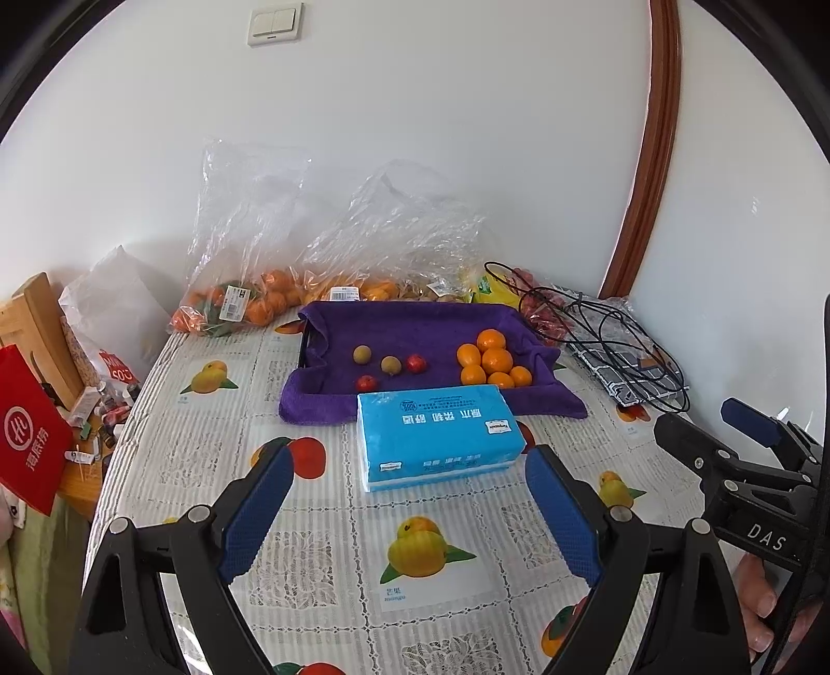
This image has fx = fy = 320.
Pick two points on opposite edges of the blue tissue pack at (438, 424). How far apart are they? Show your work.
True size ≈ 9.1 cm
Opposite edges: (434, 389), (445, 479)
Apparent size = √((445 − 434)² + (479 − 389)²) = 91 px
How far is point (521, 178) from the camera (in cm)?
52.3
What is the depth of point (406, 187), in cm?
42.6
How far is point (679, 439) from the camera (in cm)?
10.9
